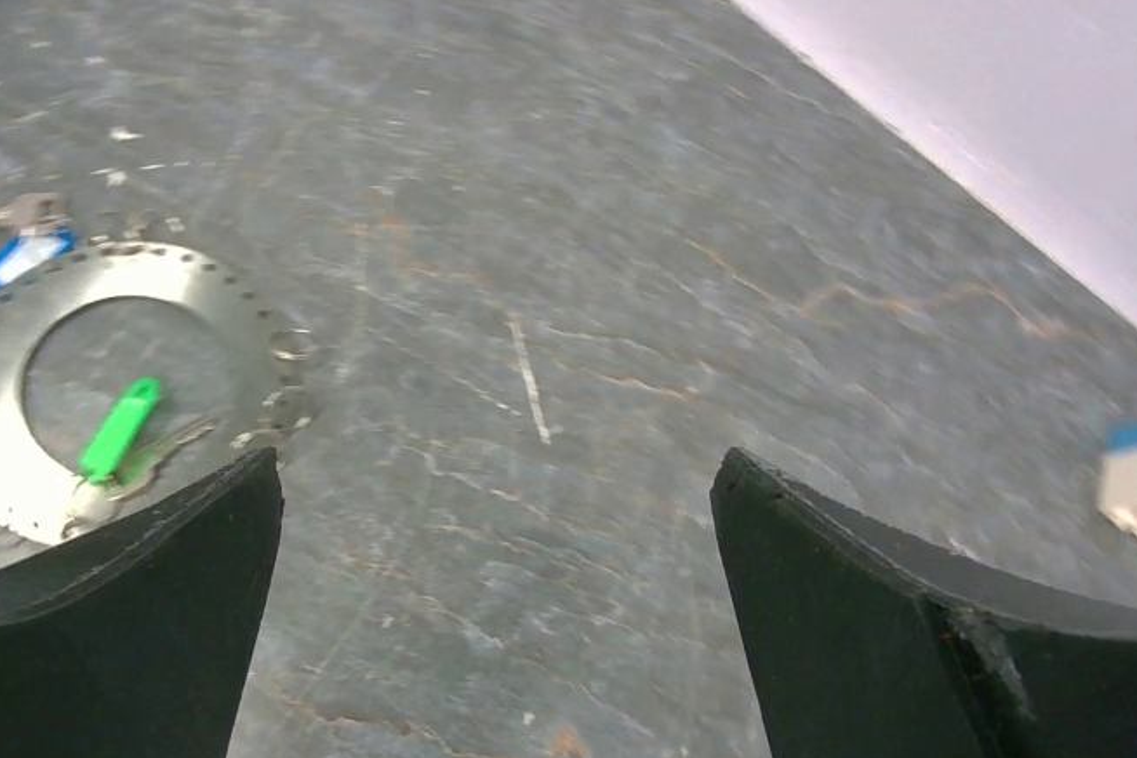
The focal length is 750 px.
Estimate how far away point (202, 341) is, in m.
0.339
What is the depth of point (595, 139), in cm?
43.4
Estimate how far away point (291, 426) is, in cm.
33.6
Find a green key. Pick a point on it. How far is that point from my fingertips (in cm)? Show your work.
Where the fingertips would meet: at (496, 462), depth ~ 15.0 cm
Green key: at (131, 411), depth ~ 31.4 cm
Forward = object depth - fingertip depth = 31.4 - 15.0 = 16.4 cm
Right of the fingertips ~ -15.5 cm
Down from the fingertips ~ -0.3 cm
Distance = sqrt(forward**2 + right**2 + down**2) = sqrt(16.4**2 + (-15.5)**2 + (-0.3)**2) = 22.6 cm
